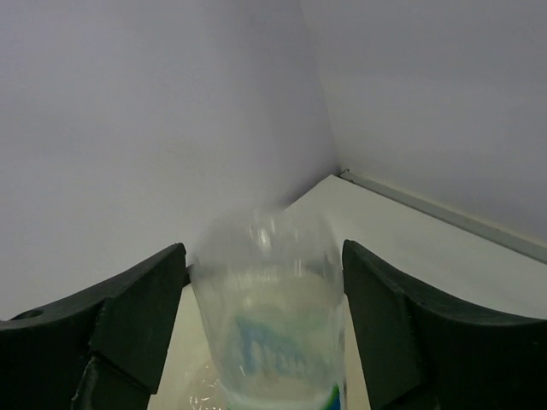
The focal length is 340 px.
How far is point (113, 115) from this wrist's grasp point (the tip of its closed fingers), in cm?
40.6

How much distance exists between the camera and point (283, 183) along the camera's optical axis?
677 mm

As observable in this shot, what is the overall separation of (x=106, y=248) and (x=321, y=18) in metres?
0.498

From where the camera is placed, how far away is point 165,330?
0.123 metres

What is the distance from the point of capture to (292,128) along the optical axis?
64.2 centimetres

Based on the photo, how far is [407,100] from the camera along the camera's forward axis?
50.4 cm

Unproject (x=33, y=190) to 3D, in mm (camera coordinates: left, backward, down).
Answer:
(316, -438, -23)

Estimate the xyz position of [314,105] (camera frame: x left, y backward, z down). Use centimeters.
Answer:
(-7.5, -65.2, -19.7)

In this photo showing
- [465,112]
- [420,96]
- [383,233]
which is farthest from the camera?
[383,233]

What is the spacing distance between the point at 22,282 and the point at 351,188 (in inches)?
22.19

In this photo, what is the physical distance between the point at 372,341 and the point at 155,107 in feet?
1.547

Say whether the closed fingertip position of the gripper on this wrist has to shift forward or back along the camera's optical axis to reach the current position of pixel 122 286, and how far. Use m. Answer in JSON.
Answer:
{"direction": "back", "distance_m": 0.054}

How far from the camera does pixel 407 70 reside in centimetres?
47.2

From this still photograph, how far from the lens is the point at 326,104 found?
0.660m

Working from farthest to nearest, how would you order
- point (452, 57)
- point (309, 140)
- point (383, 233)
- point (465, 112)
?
point (309, 140) → point (383, 233) → point (465, 112) → point (452, 57)

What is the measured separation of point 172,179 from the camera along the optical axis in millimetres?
542

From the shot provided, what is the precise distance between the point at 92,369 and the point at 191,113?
1.606 ft

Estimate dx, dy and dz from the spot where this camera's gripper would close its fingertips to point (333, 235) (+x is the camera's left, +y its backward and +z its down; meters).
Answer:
(-0.106, -0.434, 0.029)

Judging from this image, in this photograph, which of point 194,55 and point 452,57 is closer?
point 452,57

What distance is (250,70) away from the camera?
552mm

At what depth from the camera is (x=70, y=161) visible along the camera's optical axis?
0.450 m

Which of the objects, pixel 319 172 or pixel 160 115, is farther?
pixel 319 172

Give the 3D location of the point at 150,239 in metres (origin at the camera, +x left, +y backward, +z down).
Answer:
(0.205, -0.557, 0.053)

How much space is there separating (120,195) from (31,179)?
11.3 centimetres

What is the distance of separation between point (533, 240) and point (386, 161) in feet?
0.833

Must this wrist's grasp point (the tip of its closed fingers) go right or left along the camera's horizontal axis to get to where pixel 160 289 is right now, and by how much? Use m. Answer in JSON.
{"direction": "left", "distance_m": 0.035}

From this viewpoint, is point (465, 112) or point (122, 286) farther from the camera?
point (465, 112)
